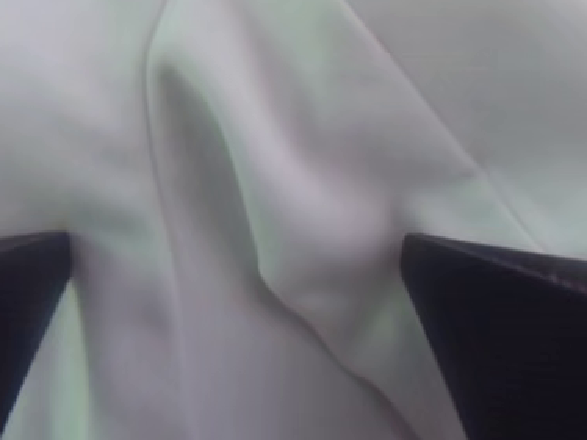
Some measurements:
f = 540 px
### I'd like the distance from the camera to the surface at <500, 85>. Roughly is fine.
0.12 metres

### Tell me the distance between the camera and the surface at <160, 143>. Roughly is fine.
0.11 metres

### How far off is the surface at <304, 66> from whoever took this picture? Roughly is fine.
0.11 metres

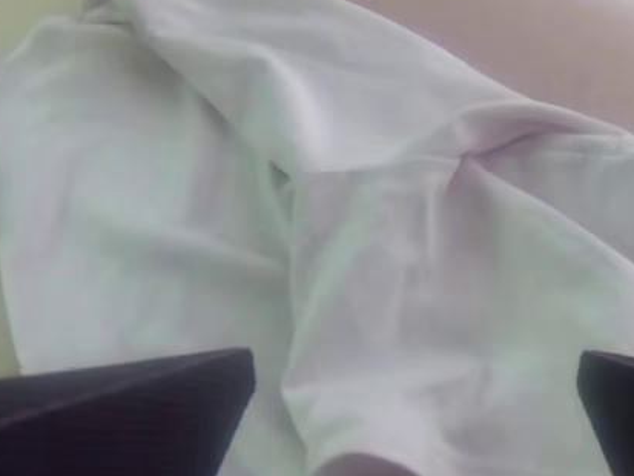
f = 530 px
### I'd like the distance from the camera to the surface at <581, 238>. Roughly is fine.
0.23 metres

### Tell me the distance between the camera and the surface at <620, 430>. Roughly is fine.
0.08 metres

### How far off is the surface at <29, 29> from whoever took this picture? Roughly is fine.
0.50 metres

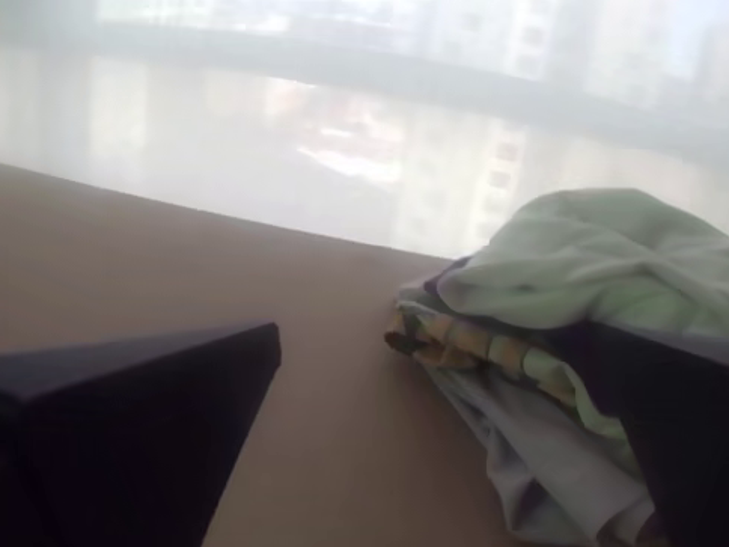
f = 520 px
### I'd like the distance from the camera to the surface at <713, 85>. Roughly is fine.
0.59 metres

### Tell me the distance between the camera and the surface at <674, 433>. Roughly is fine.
0.07 metres

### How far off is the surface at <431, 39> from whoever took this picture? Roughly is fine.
0.65 metres

